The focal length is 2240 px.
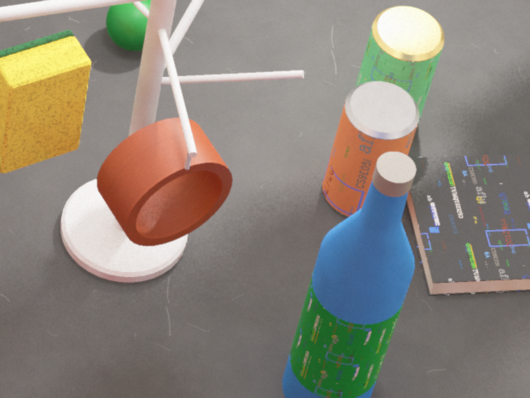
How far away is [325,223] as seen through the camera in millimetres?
2013

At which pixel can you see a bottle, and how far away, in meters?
(355, 293), 1.735 meters

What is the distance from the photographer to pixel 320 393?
1846mm

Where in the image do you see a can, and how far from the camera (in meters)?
[365, 138], 1.933 meters

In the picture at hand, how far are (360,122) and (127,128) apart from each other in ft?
0.780

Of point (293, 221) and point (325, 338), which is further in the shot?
point (293, 221)

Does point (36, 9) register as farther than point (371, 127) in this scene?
No

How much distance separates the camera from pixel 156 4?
68.14 inches

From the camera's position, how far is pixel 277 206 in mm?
2017

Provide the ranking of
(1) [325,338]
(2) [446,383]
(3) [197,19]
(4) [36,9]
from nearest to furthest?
1. (4) [36,9]
2. (1) [325,338]
3. (2) [446,383]
4. (3) [197,19]

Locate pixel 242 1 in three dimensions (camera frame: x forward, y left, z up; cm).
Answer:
(216.6, 2.2, 19.1)

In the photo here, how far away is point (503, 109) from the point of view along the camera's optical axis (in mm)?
2131

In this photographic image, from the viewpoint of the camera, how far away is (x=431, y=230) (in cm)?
200.0

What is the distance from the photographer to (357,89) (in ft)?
6.408

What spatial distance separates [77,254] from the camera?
193.5 centimetres

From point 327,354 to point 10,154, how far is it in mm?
303

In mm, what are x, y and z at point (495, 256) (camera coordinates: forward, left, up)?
(1993, -205, -51)

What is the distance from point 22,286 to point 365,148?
31.9 centimetres

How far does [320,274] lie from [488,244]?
0.291 meters
